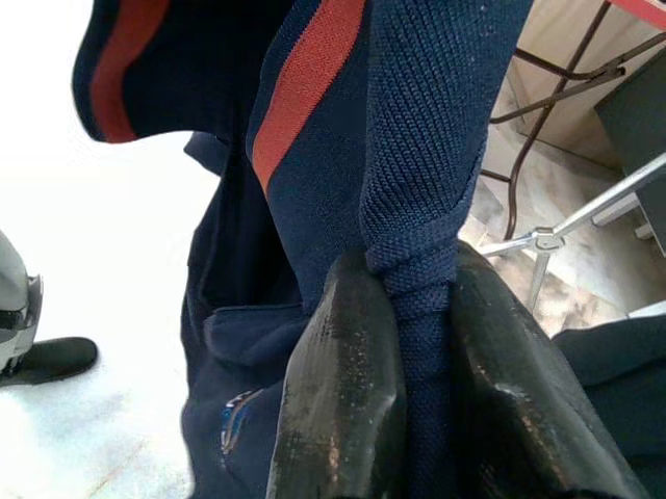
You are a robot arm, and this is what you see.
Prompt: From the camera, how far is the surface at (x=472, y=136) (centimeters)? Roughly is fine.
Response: 7

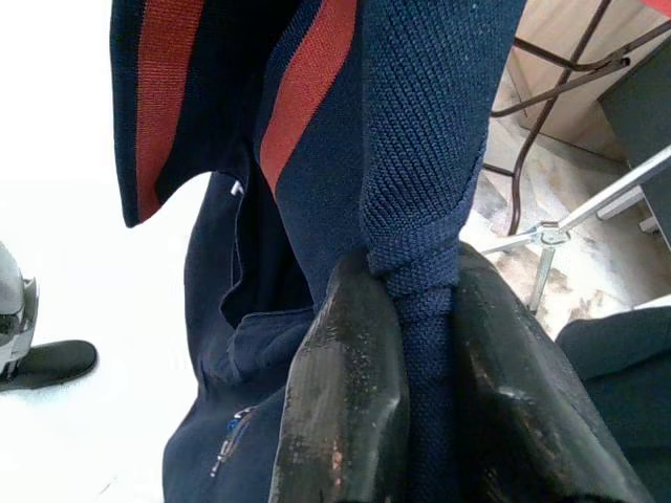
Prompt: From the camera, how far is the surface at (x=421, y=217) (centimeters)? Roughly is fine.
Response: 7

